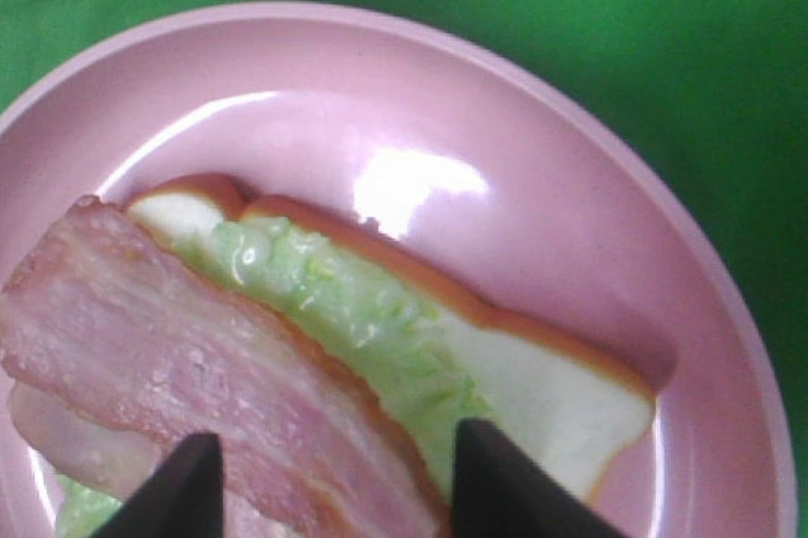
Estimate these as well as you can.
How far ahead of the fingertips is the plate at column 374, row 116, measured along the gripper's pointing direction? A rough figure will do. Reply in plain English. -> In the pointing direction, the distance still to close between the jaws and the plate at column 374, row 116 is 3 inches.
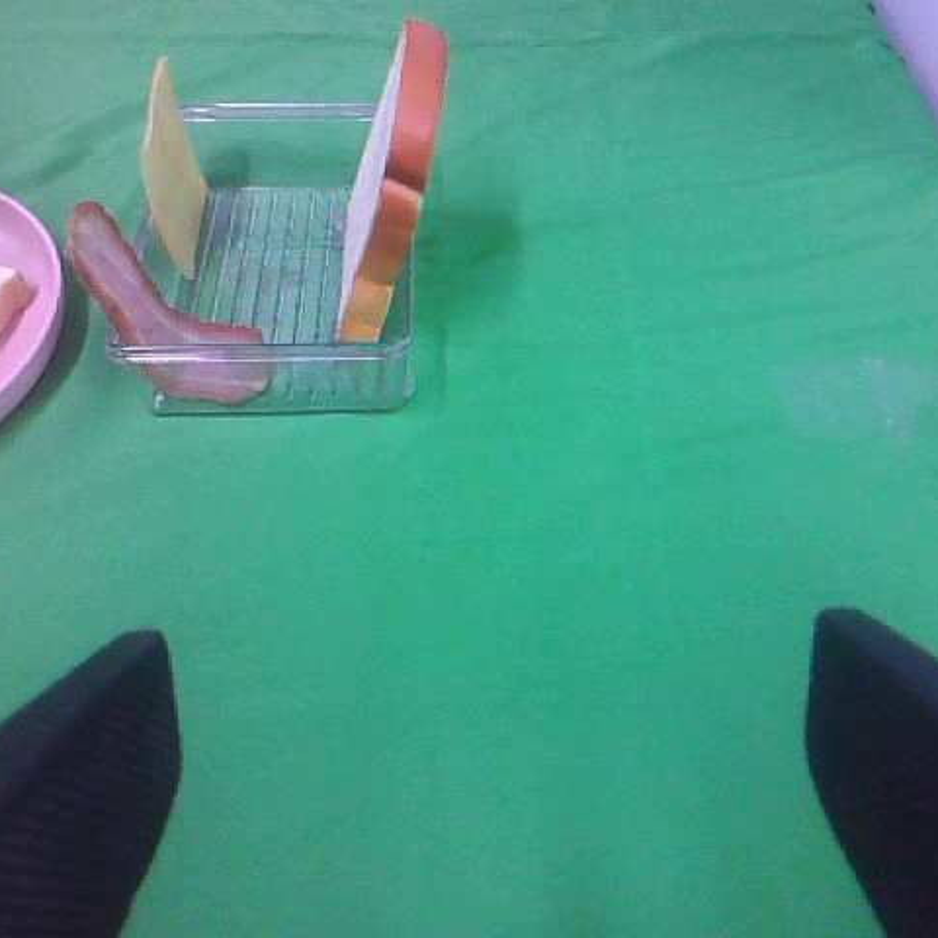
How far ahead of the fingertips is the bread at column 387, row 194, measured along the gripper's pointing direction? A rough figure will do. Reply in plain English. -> In the pointing direction, the distance still to close between the jaws and the bread at column 387, row 194 is 13 inches.
